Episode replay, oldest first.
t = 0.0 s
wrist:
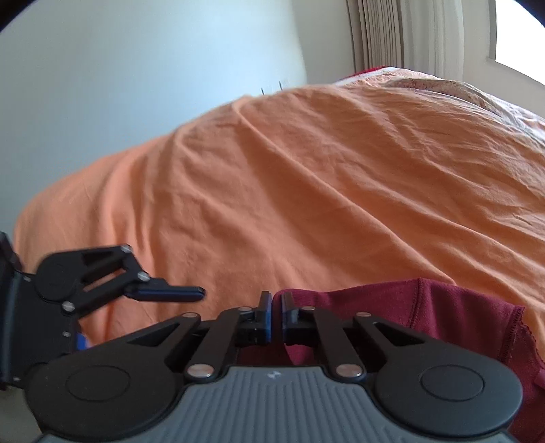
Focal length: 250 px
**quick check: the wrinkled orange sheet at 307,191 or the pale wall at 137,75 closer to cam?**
wrinkled orange sheet

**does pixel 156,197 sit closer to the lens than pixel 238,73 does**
yes

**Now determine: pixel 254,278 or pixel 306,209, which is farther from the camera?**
pixel 306,209

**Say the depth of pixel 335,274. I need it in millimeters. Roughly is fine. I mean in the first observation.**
233

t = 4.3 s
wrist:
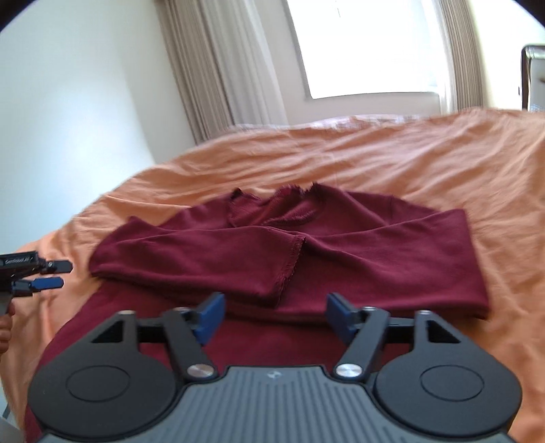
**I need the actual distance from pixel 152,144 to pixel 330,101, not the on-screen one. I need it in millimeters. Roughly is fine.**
1868

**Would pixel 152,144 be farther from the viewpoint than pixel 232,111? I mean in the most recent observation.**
no

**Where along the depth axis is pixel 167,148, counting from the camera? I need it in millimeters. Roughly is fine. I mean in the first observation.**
362

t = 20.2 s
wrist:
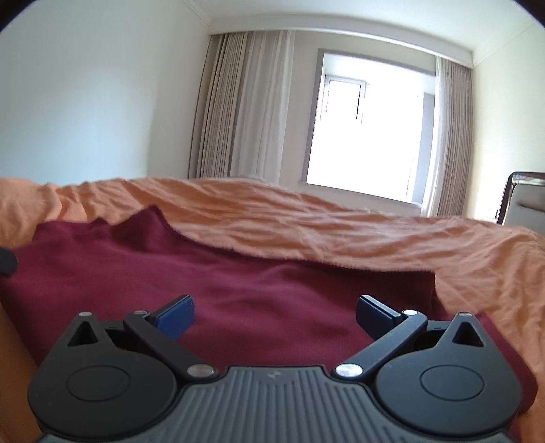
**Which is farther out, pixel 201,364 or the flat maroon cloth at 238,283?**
flat maroon cloth at 238,283

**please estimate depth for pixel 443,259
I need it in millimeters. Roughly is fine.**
438

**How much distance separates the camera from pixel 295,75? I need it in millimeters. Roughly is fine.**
2522

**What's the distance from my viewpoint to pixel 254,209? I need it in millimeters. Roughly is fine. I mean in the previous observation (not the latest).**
368

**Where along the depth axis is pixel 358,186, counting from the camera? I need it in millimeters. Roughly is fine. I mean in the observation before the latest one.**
375

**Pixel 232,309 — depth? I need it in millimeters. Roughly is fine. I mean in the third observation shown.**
211

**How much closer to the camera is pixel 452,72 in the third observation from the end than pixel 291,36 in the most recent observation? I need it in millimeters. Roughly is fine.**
868

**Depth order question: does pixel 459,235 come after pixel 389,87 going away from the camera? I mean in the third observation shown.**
no

